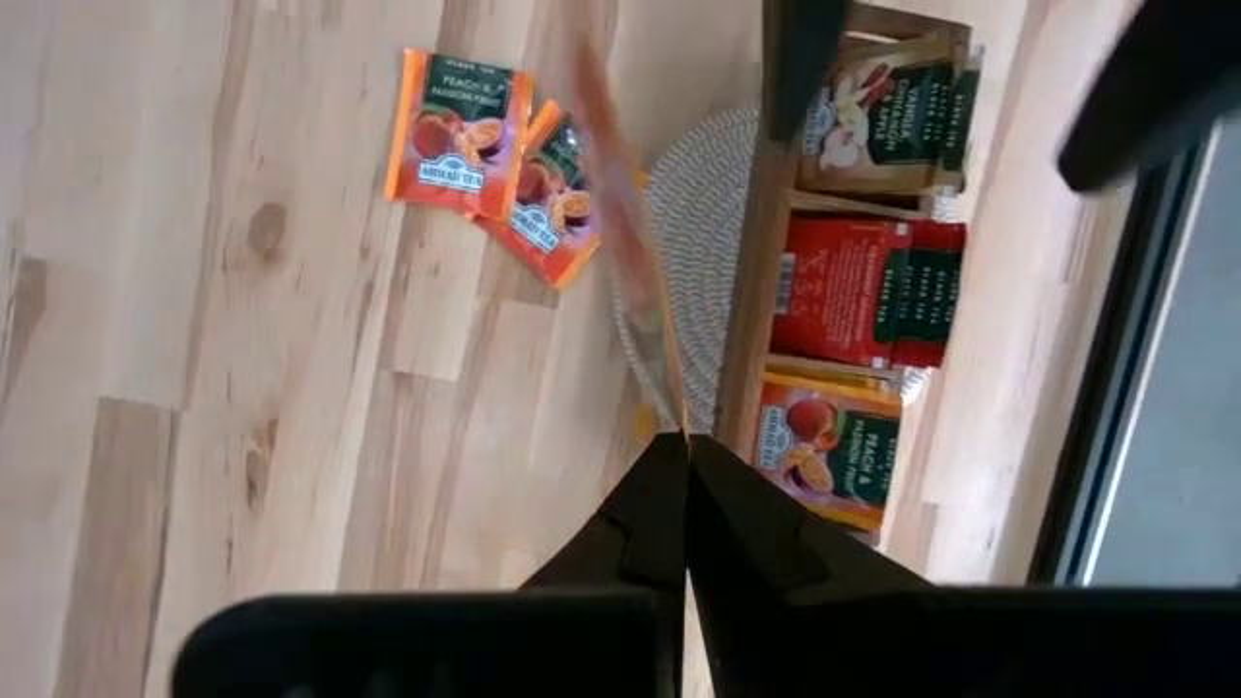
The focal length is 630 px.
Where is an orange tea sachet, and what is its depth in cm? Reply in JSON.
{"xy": [462, 113], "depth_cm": 32.0}
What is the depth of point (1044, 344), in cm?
37.4
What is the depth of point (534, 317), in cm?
34.0
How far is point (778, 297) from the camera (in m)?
0.315
